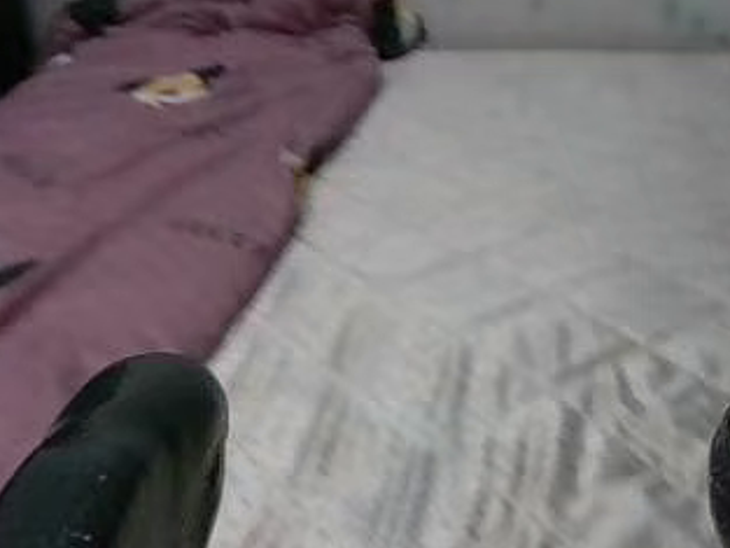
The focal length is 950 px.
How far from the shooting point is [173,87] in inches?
46.47

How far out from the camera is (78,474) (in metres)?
0.072

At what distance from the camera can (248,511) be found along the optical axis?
0.547m

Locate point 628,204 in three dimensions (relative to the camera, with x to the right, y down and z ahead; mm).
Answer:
(247, -64, 887)

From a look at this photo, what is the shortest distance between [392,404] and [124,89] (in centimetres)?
71.4

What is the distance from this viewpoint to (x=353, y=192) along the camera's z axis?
0.954 m

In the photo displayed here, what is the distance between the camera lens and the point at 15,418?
577 millimetres

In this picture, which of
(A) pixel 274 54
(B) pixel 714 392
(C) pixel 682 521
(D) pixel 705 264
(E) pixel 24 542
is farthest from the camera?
(A) pixel 274 54

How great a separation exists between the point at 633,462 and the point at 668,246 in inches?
11.80

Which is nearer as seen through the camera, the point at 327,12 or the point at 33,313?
the point at 33,313

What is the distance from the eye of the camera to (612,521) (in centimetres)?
51.4

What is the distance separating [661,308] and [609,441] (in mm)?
174

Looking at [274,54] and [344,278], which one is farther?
[274,54]

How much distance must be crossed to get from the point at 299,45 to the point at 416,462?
0.843 meters

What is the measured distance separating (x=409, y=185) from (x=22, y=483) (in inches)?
35.37

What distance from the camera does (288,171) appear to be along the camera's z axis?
0.945 metres

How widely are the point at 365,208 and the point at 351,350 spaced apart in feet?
0.829

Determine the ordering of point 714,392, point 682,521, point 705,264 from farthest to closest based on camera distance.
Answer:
point 705,264 → point 714,392 → point 682,521

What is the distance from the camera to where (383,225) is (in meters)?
0.883

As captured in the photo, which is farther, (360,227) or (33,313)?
(360,227)

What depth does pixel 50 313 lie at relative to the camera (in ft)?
2.339

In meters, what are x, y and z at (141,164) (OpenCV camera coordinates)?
(-0.226, -0.108, 0.985)

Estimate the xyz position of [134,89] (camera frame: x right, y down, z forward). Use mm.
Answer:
(-279, -220, 1193)
